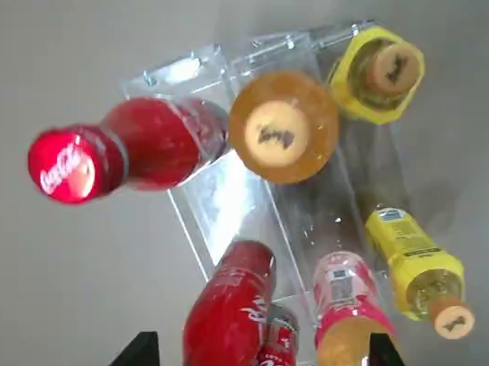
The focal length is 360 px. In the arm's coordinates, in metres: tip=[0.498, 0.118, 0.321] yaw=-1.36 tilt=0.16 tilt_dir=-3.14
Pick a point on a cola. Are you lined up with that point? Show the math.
Cola: pixel (223, 332)
Spot straight below the gripper: (285, 225)
Gap right in the picture ≈ -0.030 m
Gap up in the picture ≈ -0.027 m
Picture right, in the arm's axes = (cos(yaw), sin(yaw)) = (cos(-1.36), sin(-1.36)) = (0.209, -0.978)
Picture up, in the arm's axes = (-sin(yaw), cos(yaw)) = (0.978, 0.209)
Move = gap right × picture right + gap up × picture up = -0.030 × (0.209, -0.978) + (-0.027) × (0.978, 0.209) = (-0.033, 0.024) m
New position = tip + move = (0.498, 0.118) + (-0.033, 0.024) = (0.465, 0.142) m
Distance to move = √((-0.033)² + 0.024²) = 0.041 m
Lined up (within 0.02 m)? 0.041 ≥ 0.02, so no
